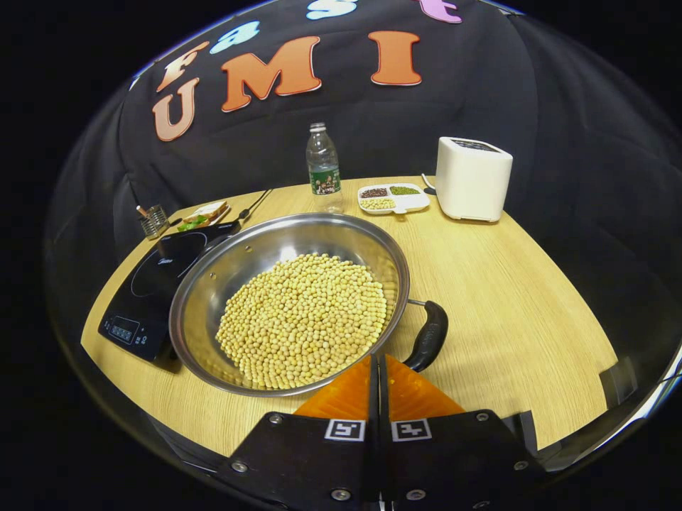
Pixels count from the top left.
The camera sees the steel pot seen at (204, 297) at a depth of 26.0 centimeters.
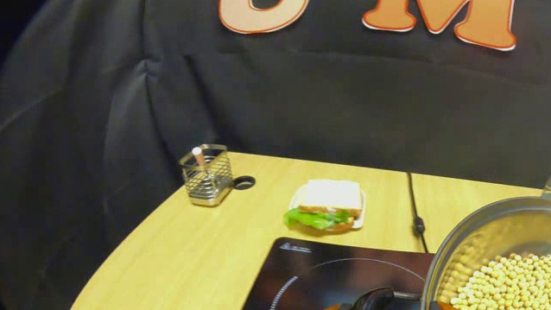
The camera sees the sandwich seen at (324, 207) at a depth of 43.8 centimeters.
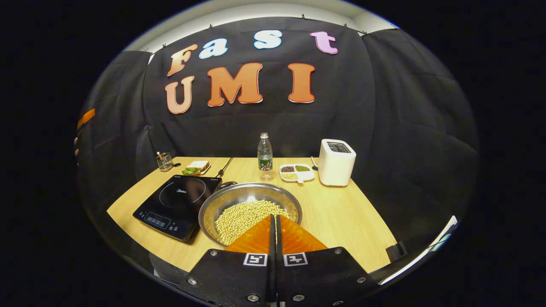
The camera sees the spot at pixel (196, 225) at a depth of 28.7 centimeters.
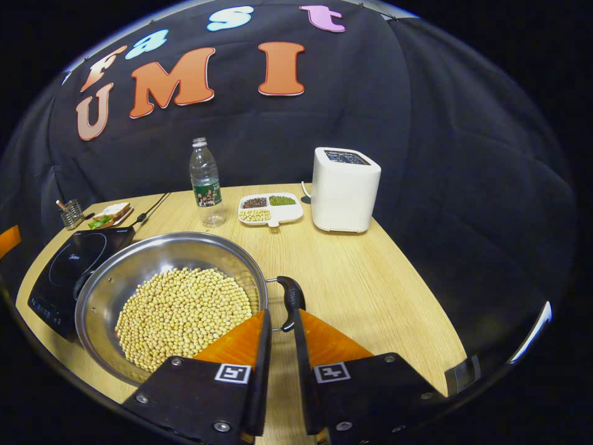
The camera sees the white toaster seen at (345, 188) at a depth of 35.7 centimeters.
